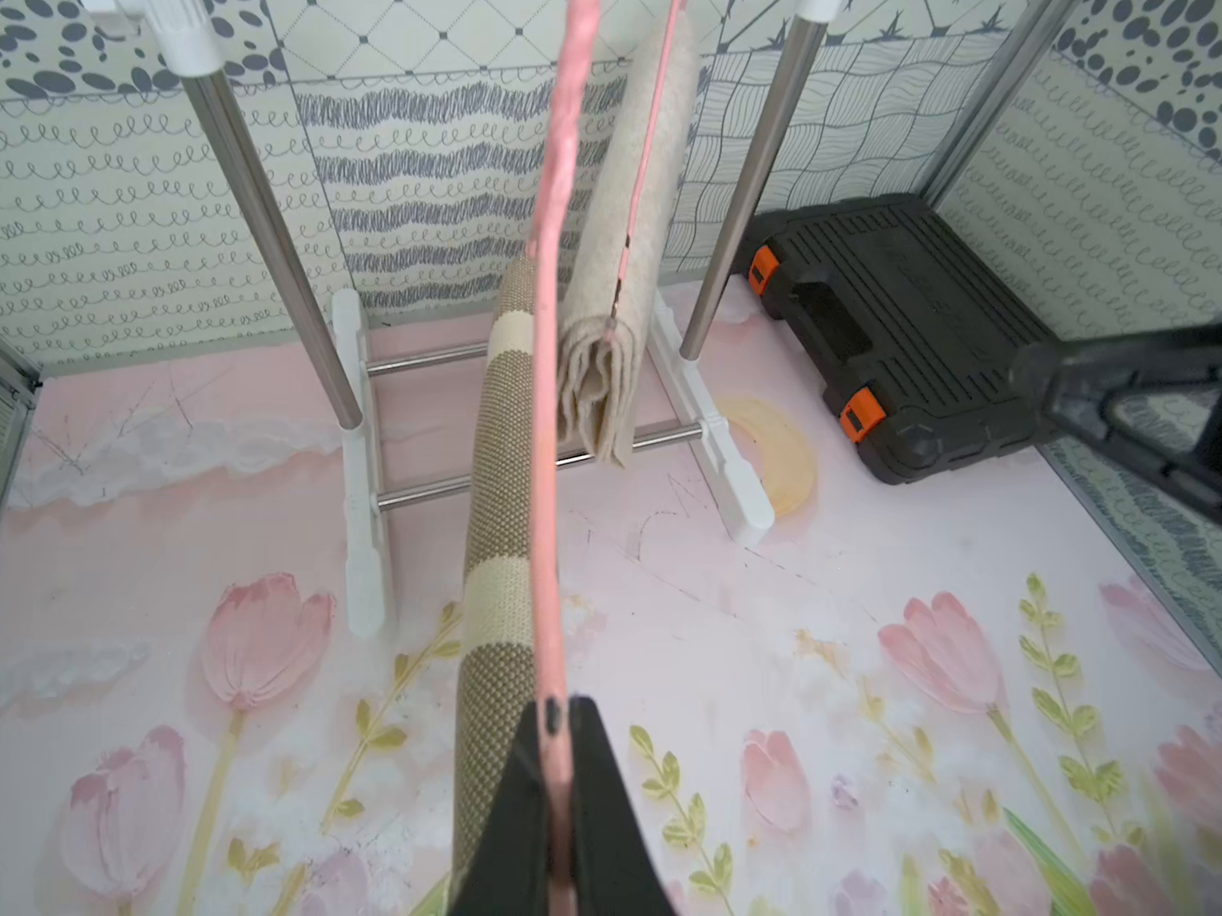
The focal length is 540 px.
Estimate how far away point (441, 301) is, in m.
0.714
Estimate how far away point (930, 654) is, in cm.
50.1
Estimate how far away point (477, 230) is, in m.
0.643
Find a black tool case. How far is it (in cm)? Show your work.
Location: (913, 328)
Edges: (824, 206), (997, 455)
Size in the image = √((997 - 824)² + (455 - 206)²) = 303 px
Real size ≈ 36.4 cm
Depth = focal length × real size / size in the image = 540 × 36.4 / 303 = 64.9 cm
